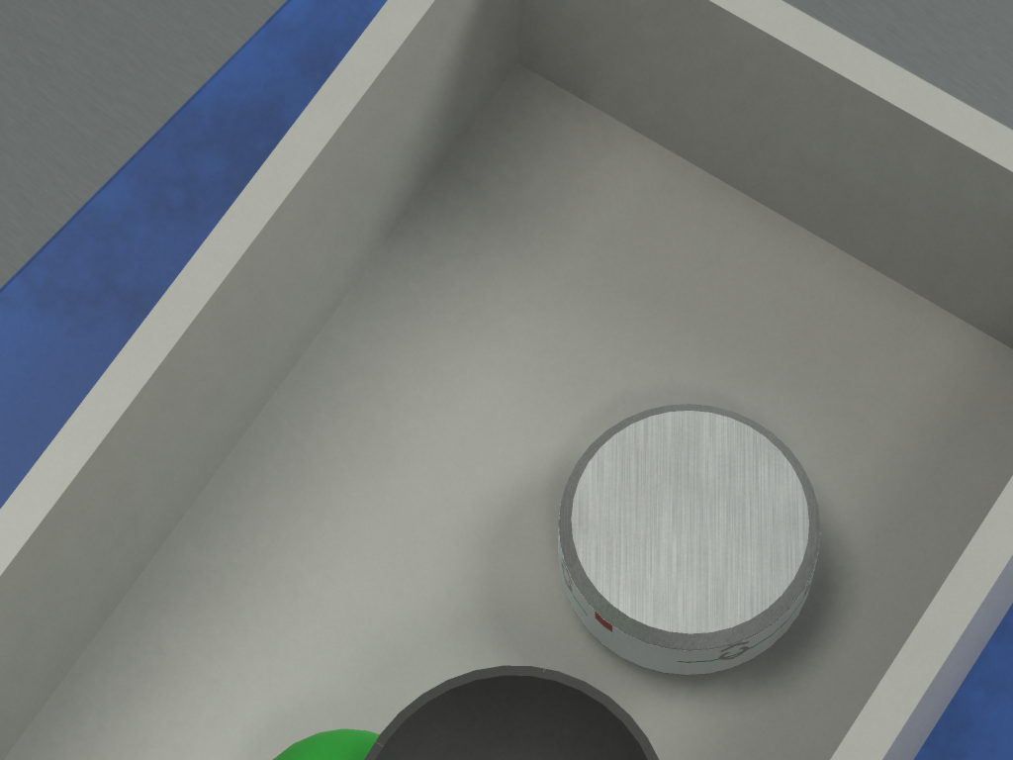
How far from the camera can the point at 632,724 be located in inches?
39.55

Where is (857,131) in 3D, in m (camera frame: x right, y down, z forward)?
(0.113, -0.080, 1.093)

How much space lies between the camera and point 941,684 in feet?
3.383

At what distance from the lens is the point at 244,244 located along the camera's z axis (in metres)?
1.046

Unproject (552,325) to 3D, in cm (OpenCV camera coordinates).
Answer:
(1.6, -1.9, 116.3)

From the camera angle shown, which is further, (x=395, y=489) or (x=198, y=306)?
(x=395, y=489)

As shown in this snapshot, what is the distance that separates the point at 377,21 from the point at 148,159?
14.8cm

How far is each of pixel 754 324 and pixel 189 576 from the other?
21.1 cm

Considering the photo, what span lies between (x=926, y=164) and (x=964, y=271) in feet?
0.198

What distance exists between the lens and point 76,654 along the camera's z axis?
1.113 m

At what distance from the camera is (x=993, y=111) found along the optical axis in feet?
7.090

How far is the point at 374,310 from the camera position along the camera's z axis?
116.5cm

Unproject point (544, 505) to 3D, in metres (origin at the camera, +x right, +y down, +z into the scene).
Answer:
(0.013, 0.042, 1.137)

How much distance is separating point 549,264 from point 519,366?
0.130ft

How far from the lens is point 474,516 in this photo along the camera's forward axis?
1136 mm

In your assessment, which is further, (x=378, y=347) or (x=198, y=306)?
(x=378, y=347)

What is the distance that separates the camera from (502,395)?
3.782 feet

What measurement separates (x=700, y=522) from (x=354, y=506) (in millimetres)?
121

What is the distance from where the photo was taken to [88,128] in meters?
2.161

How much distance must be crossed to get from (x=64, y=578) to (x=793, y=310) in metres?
0.273
